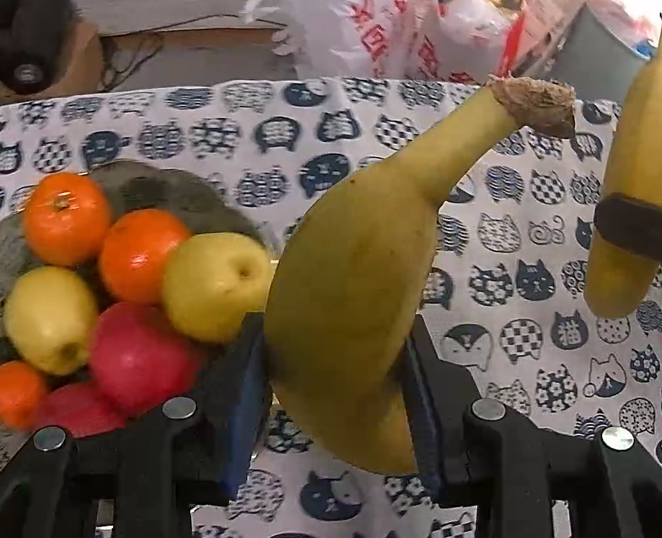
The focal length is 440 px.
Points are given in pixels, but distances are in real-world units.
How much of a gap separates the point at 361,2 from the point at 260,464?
2.242 ft

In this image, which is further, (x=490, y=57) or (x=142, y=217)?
(x=490, y=57)

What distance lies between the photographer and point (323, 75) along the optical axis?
722 millimetres

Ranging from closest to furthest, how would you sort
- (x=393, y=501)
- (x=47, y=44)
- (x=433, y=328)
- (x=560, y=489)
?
(x=560, y=489), (x=393, y=501), (x=433, y=328), (x=47, y=44)

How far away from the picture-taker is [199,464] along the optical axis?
0.071 metres

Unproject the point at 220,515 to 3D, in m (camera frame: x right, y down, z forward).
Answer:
(-0.069, 0.160, 0.246)

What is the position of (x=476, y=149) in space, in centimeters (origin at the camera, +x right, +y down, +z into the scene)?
(3.1, -2.5, 8.8)

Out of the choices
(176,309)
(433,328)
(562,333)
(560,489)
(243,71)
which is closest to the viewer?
(560,489)

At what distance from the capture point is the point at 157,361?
224 mm

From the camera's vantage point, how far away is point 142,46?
830 mm

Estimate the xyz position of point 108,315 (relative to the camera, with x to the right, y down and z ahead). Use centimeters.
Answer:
(-12.9, 3.0, 23.4)

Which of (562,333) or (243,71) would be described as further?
(243,71)

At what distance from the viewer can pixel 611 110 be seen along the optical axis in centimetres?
38.8

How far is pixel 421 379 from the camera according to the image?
0.311ft

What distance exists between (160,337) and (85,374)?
2.98 inches

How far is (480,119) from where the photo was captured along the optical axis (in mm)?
86

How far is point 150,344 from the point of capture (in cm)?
22.6

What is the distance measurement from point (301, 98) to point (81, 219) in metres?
0.201

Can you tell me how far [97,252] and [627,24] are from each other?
35.86 inches

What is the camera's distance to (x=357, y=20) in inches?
25.67

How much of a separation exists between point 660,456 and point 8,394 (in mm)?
478

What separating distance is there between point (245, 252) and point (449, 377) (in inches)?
5.92

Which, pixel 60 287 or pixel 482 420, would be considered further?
pixel 60 287
